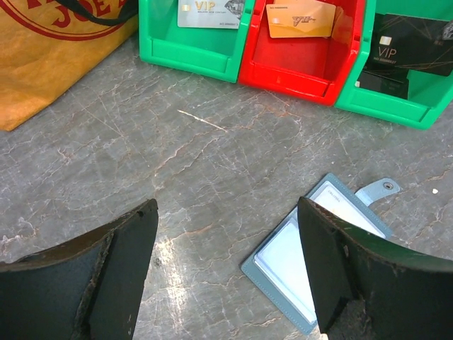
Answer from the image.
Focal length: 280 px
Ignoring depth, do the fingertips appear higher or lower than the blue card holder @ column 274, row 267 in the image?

The fingertips are higher in the image.

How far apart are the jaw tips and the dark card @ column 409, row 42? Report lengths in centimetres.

I estimate 30.3 centimetres.

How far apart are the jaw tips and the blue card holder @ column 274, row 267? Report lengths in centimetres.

I estimate 18.8 centimetres.

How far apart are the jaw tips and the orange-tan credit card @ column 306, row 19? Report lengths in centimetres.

I estimate 34.2 centimetres.

